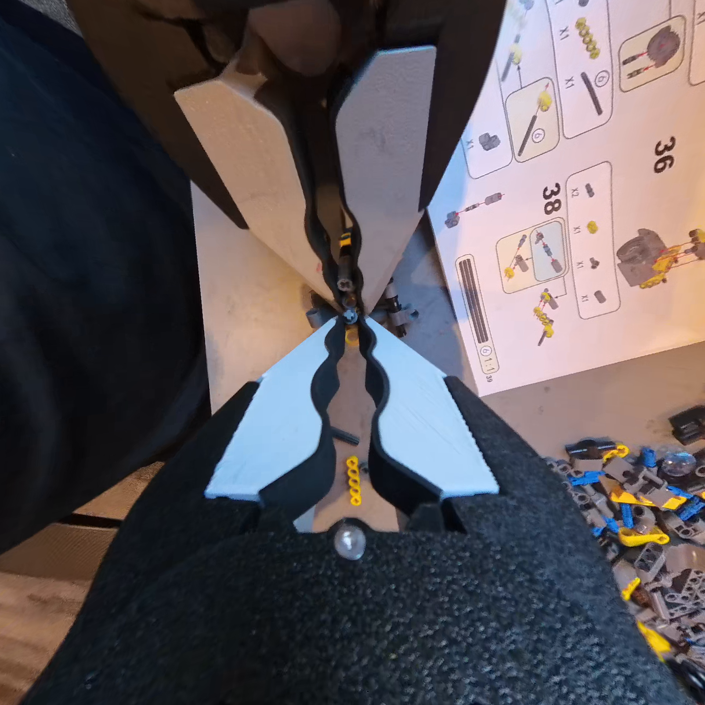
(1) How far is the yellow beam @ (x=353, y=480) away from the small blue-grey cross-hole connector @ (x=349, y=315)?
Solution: 12.9 cm.
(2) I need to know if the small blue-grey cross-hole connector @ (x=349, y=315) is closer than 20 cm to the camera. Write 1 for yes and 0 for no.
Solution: 1
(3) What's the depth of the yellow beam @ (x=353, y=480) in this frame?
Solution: 20.8 cm.
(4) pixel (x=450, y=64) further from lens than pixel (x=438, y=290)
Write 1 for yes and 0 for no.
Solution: 0
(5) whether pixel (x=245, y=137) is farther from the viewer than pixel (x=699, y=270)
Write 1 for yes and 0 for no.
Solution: 0
